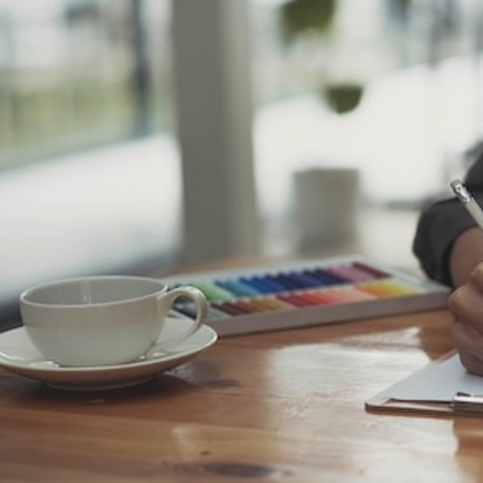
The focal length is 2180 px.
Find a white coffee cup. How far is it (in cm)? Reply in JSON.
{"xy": [103, 317], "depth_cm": 144.7}
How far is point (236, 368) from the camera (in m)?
1.529
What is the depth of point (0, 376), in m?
1.529
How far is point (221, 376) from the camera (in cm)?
150.7
